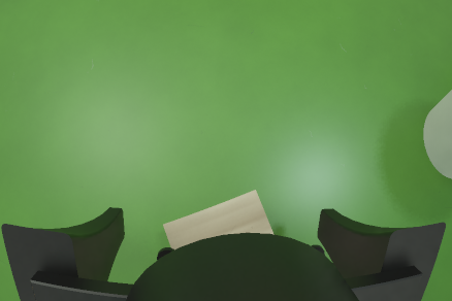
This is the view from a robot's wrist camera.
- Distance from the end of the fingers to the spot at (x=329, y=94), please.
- Approximately 0.119 m.
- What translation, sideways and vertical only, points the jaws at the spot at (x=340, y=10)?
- 0.098 m to the right and 0.118 m up.
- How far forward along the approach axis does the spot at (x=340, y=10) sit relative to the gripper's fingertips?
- Approximately 0.103 m.
